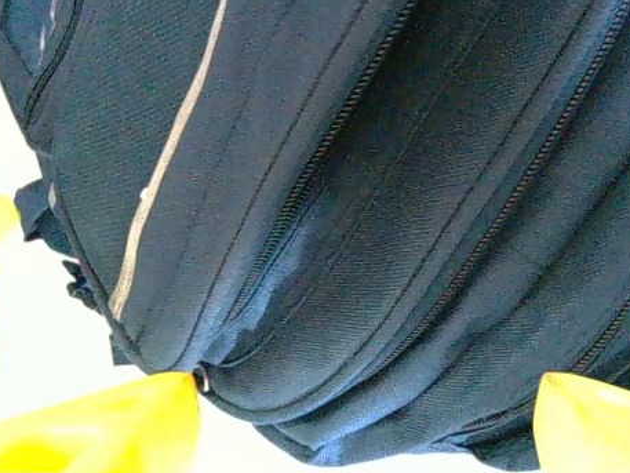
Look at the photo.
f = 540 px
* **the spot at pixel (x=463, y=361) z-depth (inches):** 6.8
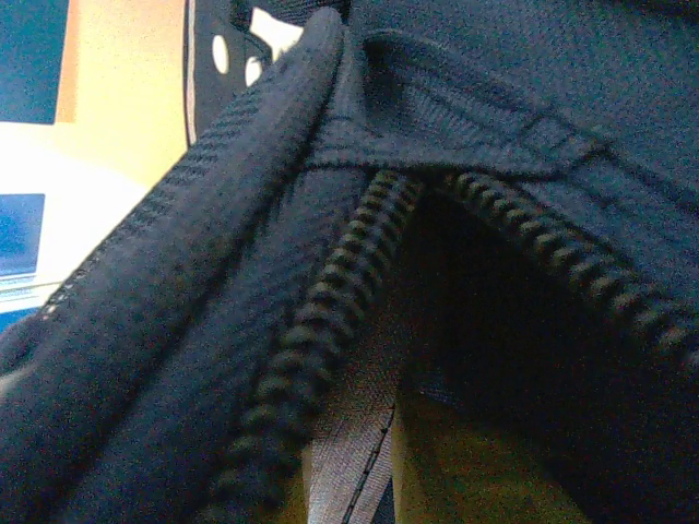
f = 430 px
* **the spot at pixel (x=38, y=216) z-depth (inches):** 20.3
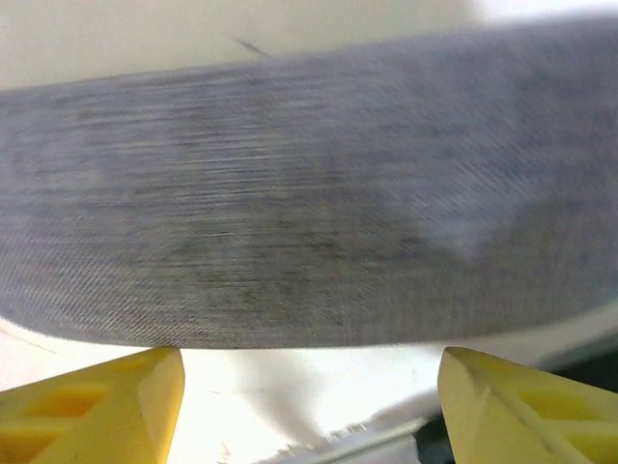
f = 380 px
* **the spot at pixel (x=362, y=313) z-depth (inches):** 4.5
